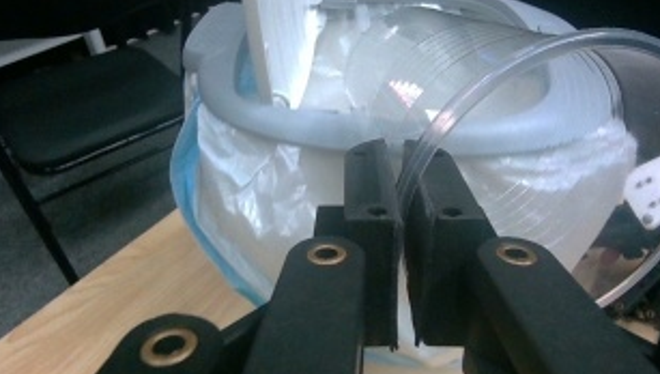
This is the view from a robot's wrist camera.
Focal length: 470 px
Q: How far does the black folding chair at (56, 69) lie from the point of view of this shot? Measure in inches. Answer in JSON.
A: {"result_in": 44.4}
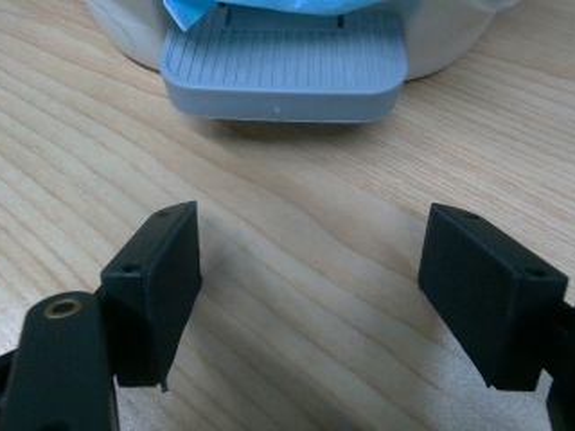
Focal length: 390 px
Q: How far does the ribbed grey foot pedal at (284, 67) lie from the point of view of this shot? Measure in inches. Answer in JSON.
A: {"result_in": 4.2}
